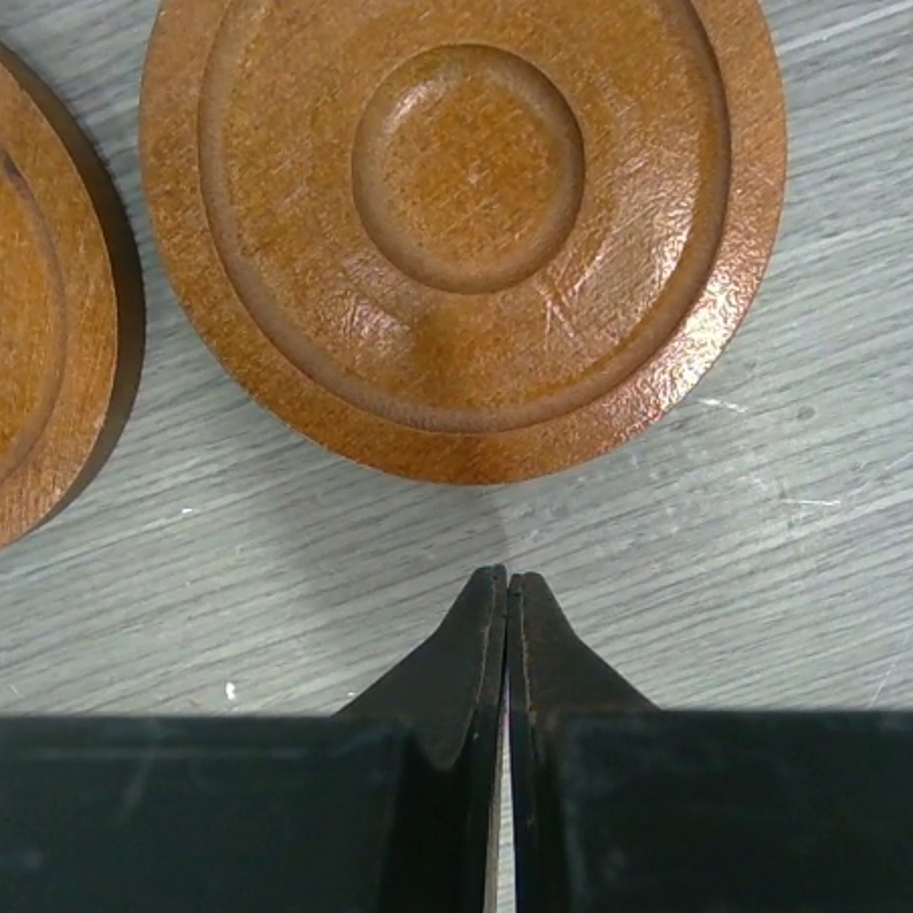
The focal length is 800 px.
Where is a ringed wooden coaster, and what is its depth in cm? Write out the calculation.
Pixel: (469, 200)
Edge pixels: (160, 241), (772, 241)
Size in the image = 772 - 160 = 612 px
True size ~ 10.5 cm
Distance from the camera = focal length * true size / size in the image = 800 * 10.5 / 612 = 13.7 cm
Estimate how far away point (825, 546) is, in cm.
16.6
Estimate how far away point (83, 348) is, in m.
0.141
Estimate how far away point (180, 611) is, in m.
0.167
